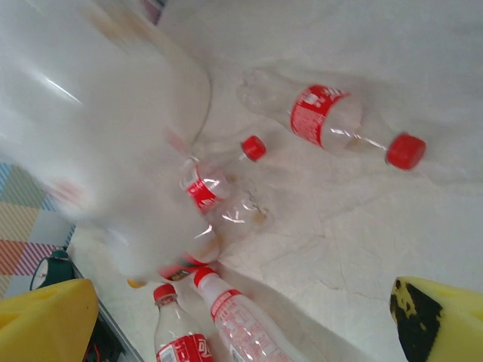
Is the red cap at x=406, y=150 too wide for gripper fingers that max out at 50mm? No
Where is the red cap at x=406, y=150 relative to the white-labelled bottle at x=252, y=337 in the image, left or right? Right
with the white-labelled bottle as reference, is the red cap at x=406, y=150 up or down in the image Up
